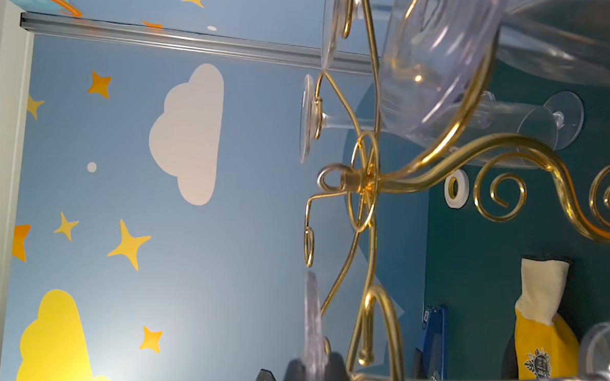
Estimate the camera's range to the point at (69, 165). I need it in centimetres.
About 79.1 centimetres.
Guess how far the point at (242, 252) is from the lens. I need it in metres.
About 0.834 metres.
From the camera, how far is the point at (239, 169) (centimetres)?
About 83.0 centimetres.
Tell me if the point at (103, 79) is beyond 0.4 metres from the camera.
Yes.
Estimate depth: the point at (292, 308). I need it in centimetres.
About 84.9 centimetres.
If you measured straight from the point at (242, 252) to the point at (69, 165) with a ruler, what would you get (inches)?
About 17.2 inches.
